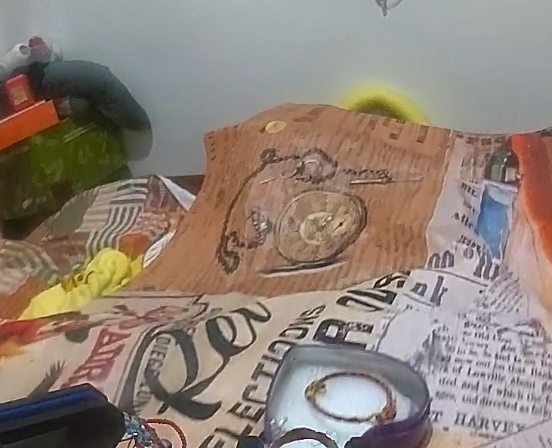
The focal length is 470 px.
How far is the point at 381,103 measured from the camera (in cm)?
144.5

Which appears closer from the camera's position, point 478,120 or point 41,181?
point 478,120

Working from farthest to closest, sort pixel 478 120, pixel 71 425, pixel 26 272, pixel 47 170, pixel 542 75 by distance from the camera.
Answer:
pixel 47 170 → pixel 478 120 → pixel 542 75 → pixel 26 272 → pixel 71 425

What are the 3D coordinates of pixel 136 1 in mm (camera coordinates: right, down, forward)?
(-516, -867, 1577)

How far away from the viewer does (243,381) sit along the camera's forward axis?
1.050ft

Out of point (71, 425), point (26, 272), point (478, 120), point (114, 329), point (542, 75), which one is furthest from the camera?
point (478, 120)

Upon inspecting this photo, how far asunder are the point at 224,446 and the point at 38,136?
153.3 centimetres

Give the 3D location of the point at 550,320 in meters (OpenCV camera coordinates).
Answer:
(0.229, 0.070, 0.337)

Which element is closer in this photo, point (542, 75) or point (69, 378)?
point (69, 378)

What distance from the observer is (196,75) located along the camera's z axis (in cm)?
164.5

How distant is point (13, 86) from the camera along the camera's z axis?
54.87 inches

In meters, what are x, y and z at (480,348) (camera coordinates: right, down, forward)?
(0.150, 0.085, 0.310)

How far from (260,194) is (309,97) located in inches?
37.35

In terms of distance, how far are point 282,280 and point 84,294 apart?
278 mm

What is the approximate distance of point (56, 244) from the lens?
3.561ft

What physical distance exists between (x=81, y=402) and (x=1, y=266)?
997 millimetres

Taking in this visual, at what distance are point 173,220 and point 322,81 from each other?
0.720 m

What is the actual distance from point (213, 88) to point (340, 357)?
149.7 centimetres

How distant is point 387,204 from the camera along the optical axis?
614 millimetres

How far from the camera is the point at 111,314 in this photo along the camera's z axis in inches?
19.54

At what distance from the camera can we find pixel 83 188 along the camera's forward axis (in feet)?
5.422

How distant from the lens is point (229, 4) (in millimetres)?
1469

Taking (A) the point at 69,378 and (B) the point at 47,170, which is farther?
(B) the point at 47,170
